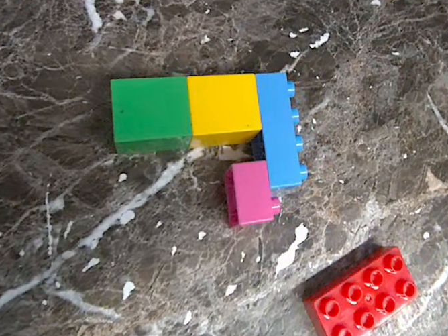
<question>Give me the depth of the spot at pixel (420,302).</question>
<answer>About 28.5 centimetres from the camera.</answer>
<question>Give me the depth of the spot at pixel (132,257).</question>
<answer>About 26.9 centimetres from the camera.</answer>
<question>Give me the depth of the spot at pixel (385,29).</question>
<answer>About 31.5 centimetres from the camera.</answer>
